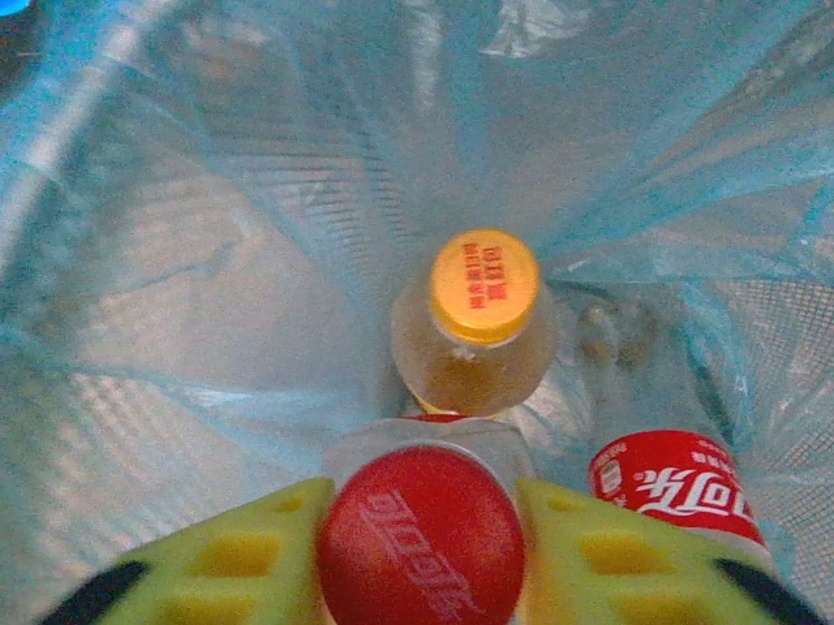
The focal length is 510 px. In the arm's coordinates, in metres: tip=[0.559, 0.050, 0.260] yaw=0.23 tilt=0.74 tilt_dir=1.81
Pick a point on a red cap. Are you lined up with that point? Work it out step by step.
Red cap: at (420, 527)
Spot straight below the gripper: (426, 507)
Offset right in the picture: about 0.000 m
Offset up in the picture: about -0.001 m
Picture right, in the arm's axes = (cos(yaw), sin(yaw)) = (cos(0.23), sin(0.23)) = (0.974, 0.228)
Picture up, in the arm's axes = (-sin(yaw), cos(yaw)) = (-0.228, 0.974)
Move = offset right * picture right + offset up * picture up = 0.000 * (0.974, 0.228) + (-0.001) * (-0.228, 0.974) = (0.000, -0.001) m
Goal = tip + move = (0.559, 0.050) + (0.000, -0.001) = (0.559, 0.049) m
Length of the move = sqrt(0.000^2 + (-0.001)^2) = 0.001 m
Lined up (within 0.02 m)? 0.001 < 0.02, so yes
